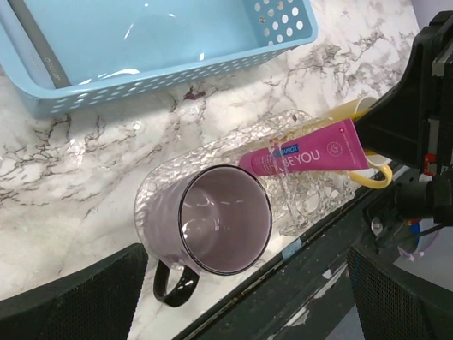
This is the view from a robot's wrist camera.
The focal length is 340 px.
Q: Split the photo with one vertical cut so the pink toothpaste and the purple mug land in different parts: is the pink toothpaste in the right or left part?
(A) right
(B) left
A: (A) right
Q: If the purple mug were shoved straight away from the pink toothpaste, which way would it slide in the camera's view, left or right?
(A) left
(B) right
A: (A) left
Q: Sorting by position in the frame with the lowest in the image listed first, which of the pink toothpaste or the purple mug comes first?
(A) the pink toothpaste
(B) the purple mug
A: (B) the purple mug
